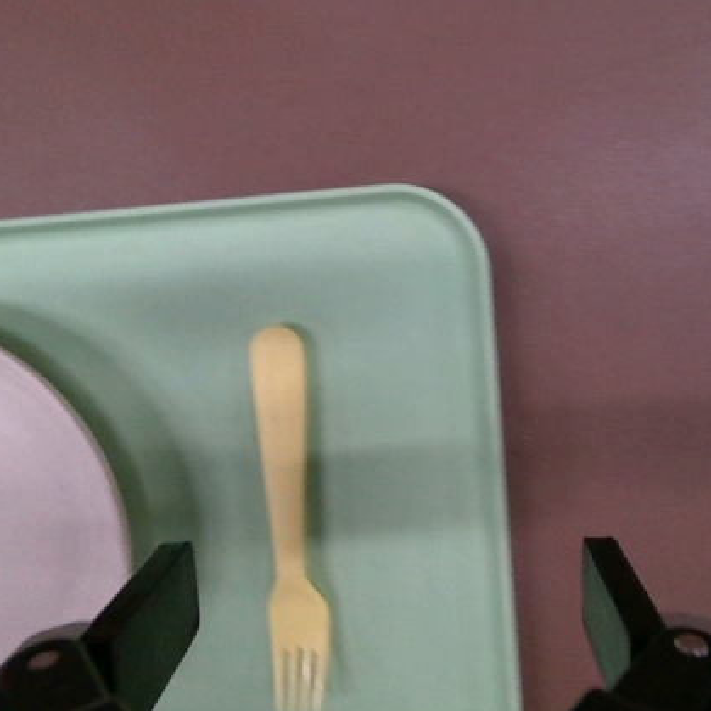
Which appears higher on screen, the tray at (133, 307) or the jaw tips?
the tray at (133, 307)
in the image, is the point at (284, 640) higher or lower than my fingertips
lower
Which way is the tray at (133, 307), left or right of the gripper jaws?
left
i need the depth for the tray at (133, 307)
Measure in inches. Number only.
10.4
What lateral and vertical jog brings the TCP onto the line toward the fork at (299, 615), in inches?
1.7 to the left, 3.0 down
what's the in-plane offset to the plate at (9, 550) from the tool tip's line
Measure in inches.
6.6 to the left, 2.1 down
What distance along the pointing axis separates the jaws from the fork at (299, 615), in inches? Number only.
3.8
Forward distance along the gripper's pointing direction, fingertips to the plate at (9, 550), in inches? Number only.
4.2
